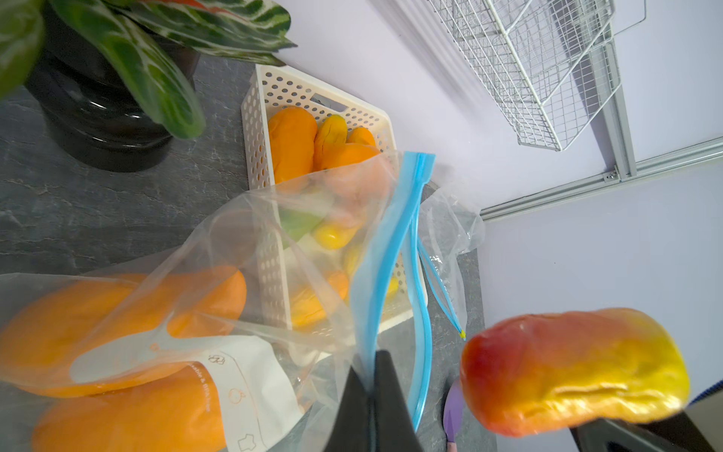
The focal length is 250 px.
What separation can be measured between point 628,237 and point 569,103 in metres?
0.385

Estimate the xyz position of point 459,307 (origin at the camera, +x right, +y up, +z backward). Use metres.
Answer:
(0.245, -0.207, -0.659)

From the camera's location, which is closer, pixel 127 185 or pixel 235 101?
pixel 127 185

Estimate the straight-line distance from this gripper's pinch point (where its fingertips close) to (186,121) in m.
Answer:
0.110

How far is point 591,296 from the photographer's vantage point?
2.114 feet

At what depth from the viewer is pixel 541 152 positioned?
632mm

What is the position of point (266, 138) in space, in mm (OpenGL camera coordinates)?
(-113, 91, -293)

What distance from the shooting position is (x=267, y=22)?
0.391 feet

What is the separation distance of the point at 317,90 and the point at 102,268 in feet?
1.030

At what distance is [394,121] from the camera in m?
0.570

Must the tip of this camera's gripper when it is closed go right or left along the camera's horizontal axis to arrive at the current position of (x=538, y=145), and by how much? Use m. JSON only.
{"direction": "right", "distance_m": 0.270}

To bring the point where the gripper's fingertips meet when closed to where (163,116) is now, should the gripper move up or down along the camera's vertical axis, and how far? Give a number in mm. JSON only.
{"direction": "up", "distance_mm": 84}

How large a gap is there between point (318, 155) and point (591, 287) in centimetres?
75.0

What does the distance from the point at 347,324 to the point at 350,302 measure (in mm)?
11

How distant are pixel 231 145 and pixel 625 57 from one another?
632 mm

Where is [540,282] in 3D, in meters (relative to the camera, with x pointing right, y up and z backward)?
(0.504, -0.160, -0.728)

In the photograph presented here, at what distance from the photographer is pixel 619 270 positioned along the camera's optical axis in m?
0.626

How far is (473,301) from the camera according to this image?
2.400 ft

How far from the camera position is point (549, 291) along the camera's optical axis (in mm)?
706

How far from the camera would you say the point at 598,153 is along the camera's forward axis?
0.624 meters

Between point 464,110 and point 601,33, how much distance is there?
22.0 centimetres

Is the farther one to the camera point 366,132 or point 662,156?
point 662,156

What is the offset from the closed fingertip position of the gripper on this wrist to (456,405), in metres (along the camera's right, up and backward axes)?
(0.194, -0.313, -0.444)

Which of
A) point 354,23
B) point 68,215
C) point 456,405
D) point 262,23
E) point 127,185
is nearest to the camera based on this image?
point 262,23

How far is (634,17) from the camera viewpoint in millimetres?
350

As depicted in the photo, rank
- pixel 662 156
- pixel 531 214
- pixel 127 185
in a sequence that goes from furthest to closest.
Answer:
pixel 531 214, pixel 662 156, pixel 127 185

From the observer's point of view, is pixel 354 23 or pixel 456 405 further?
pixel 456 405
